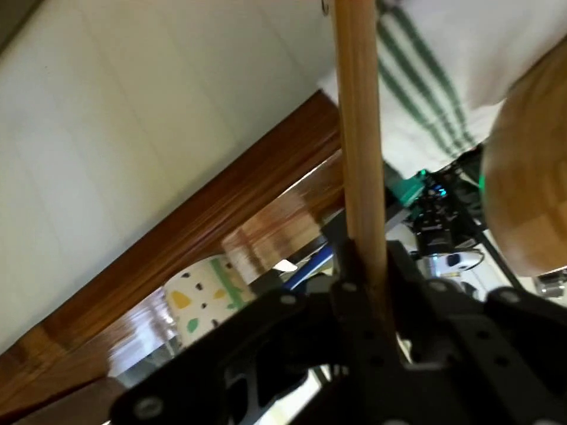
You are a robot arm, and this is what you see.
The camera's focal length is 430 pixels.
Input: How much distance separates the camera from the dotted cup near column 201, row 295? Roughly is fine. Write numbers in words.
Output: Three hundred thirty-five millimetres.
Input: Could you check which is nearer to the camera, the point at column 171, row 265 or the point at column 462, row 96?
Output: The point at column 462, row 96.
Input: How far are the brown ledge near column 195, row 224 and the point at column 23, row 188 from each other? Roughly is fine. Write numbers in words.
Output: Three hundred forty-one millimetres.
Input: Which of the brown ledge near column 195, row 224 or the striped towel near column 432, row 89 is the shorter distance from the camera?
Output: The striped towel.
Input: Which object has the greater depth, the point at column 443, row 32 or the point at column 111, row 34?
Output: The point at column 111, row 34.
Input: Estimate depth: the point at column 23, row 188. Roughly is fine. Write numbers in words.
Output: Five hundred thirty-eight millimetres.
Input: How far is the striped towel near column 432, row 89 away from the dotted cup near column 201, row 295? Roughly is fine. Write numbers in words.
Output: Two hundred twenty millimetres.
